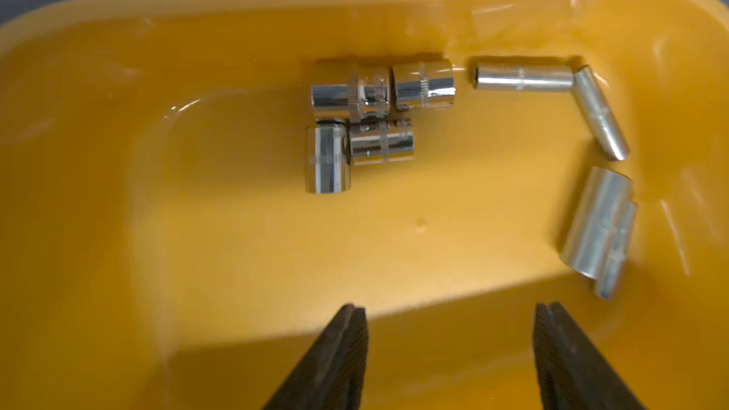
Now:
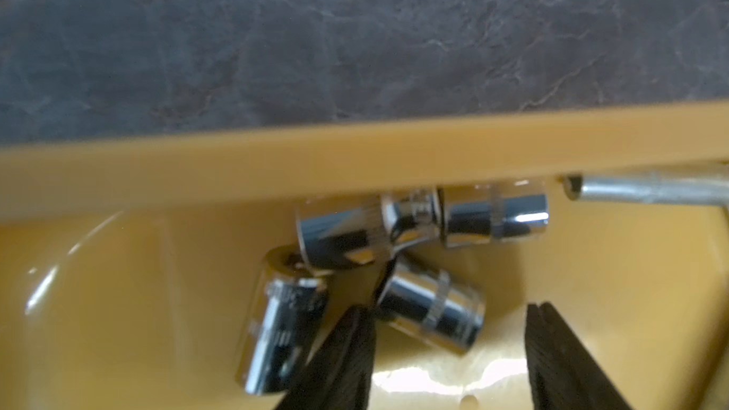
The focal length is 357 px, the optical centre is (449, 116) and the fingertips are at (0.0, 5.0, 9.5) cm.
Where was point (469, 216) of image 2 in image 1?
[409, 90]
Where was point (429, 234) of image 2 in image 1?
[384, 109]
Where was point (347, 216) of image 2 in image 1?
[338, 88]
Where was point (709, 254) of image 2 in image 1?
[567, 127]
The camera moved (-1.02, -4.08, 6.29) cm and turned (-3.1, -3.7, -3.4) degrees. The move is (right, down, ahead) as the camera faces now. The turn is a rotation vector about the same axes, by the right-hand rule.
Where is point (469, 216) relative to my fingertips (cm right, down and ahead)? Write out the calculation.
In image 1: (409, 90)
Lens distortion: small
Without the rotation = (409, 90) rotated by (3.1, 3.7, 3.4) degrees = (434, 69)
Disparity in y = 69 - 216 = -147 px
Pixels from centre = 69 - 116 = -47 px
Depth = (focal length * move down - pixels from centre * move ahead) / disparity = (357 * (-4.08) - (-47) * 6.29) / (-147) = (-1456.56 - (-295.63)) / (-147) = -1160.93 / (-147) = 7.9 cm
Right of the camera = (x - centre x) * depth / focal length = (469 - 449) * 7.9 / 357 = 0.4 cm
Down from the camera = (y - centre y) * depth / focal length = (216 - 116) * 7.9 / 357 = 2.2 cm
From the fingertips = (right, down, depth) - fingertips = (0.4, 2.2, 7.9) - (0.0, 5.0, 9.5) = (0.4, -2.8, -1.6) cm
Between the fingers? no
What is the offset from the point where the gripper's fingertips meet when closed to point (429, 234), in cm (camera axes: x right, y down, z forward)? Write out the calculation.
In image 1: (384, 109)
Lens distortion: small
Without the rotation = (384, 109) rotated by (3.1, 3.7, 3.4) degrees = (409, 87)
Disparity in y = 87 - 234 = -147 px
Pixels from centre = 87 - 116 = -29 px
Depth = (focal length * move down - pixels from centre * move ahead) / disparity = (357 * (-4.08) - (-29) * 6.29) / (-147) = (-1456.56 - (-182.41)) / (-147) = -1274.15 / (-147) = 8.7 cm
Right of the camera ~ -0.5 cm
Down from the camera ~ 2.7 cm
From the fingertips = (right, down, depth) - fingertips = (-0.5, 2.7, 8.7) - (0.0, 5.0, 9.5) = (-0.5, -2.3, -0.8) cm
Between the fingers? no
